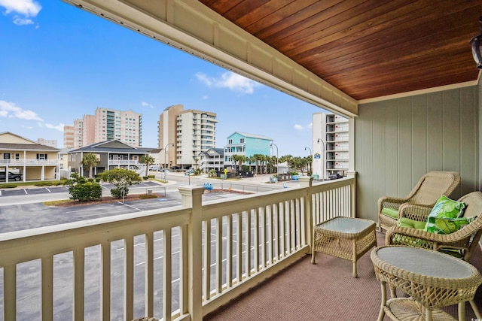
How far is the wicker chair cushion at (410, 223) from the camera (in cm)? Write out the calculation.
Endpoints: (397, 221), (425, 226)
True size: about 34.1 cm
Size in the image = sqrt((425 - 397)^2 + (226 - 221)^2) = 28 px
Focal length: about 240 px
Distance = focal length * true size / size in the image = 240 * 34.1 / 28 = 292.3 cm
